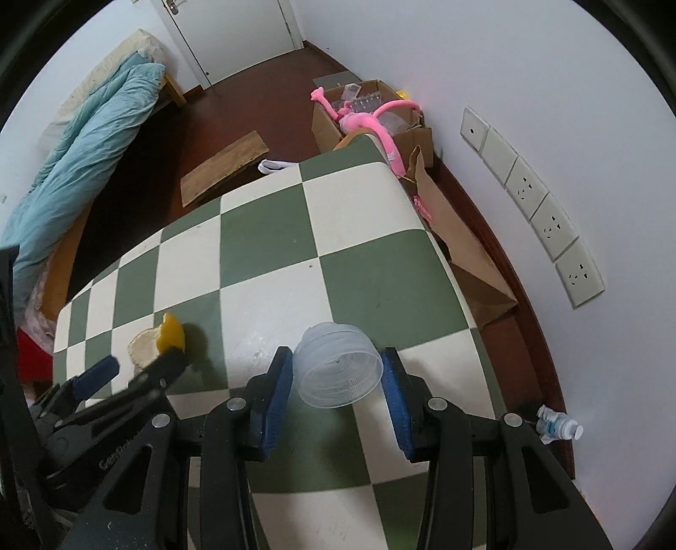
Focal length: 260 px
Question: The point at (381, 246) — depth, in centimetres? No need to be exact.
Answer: 17

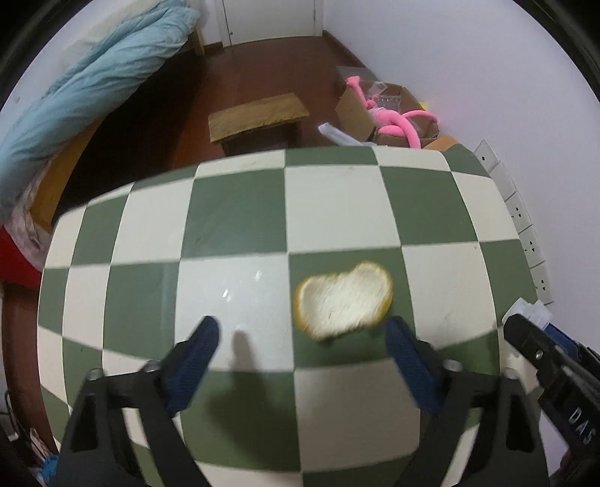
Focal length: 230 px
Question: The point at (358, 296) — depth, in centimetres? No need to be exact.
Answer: 13

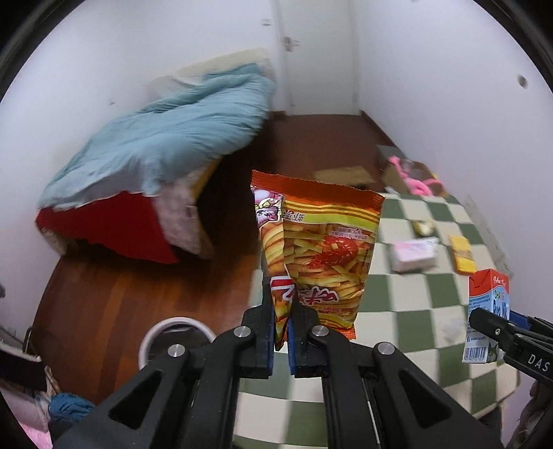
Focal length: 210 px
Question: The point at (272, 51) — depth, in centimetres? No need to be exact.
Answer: 182

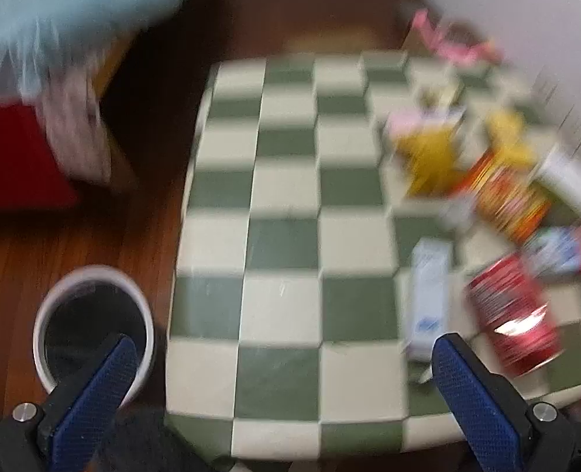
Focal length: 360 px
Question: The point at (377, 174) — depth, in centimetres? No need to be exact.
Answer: 43

